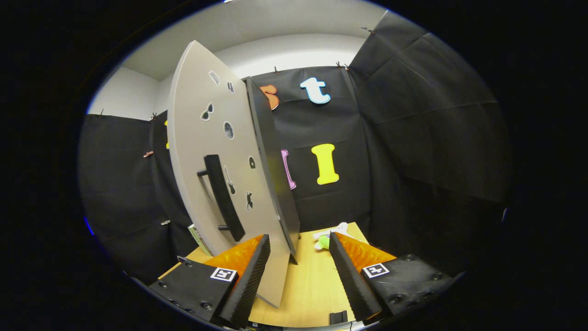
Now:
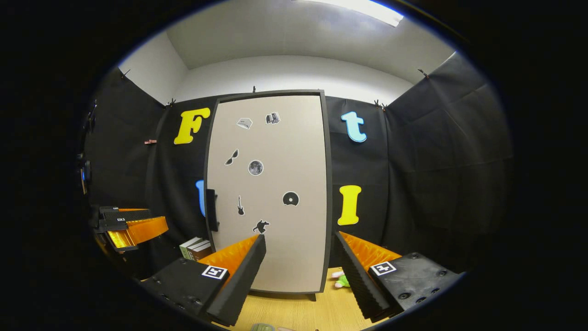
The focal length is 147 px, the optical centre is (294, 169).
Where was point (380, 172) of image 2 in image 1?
[352, 128]
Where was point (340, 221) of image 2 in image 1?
[319, 181]
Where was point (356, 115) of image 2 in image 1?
[316, 79]
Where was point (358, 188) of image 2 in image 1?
[331, 146]
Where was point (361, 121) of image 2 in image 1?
[322, 84]
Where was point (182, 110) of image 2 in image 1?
[164, 120]
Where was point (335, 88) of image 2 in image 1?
[291, 57]
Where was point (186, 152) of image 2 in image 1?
hidden
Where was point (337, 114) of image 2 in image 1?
[296, 84]
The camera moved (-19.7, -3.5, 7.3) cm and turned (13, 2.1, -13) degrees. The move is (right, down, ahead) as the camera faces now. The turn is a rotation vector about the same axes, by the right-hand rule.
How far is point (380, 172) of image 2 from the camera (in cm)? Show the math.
Same point in image 1: (352, 128)
Lens distortion: too large to triangulate
Estimated depth ≈ 93.1 cm
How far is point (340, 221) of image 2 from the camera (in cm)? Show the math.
Same point in image 1: (319, 181)
Lens distortion: too large to triangulate
Estimated depth ≈ 84.9 cm
